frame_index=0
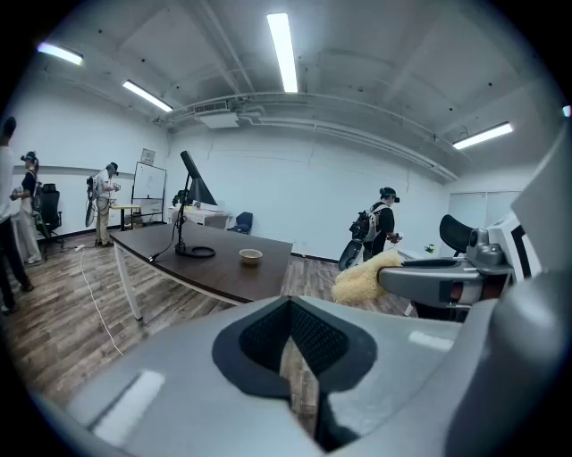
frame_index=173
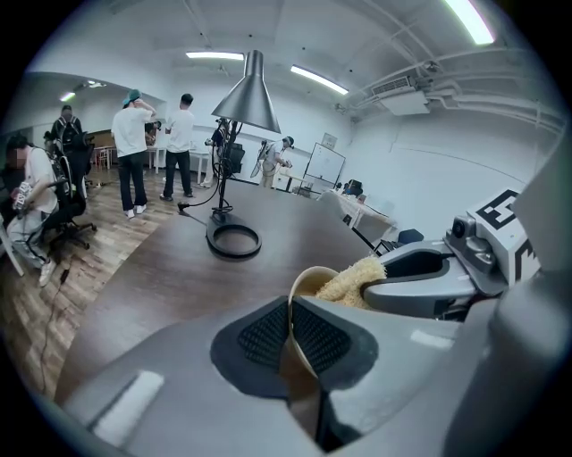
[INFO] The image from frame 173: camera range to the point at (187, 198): 6.5 ft
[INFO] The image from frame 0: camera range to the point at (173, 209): 5.8 ft
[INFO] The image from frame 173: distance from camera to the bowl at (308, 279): 0.5 ft
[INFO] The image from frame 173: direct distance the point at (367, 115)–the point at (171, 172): 15.5 ft
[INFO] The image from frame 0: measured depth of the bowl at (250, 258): 2.1 ft
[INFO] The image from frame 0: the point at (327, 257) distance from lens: 9.6 ft
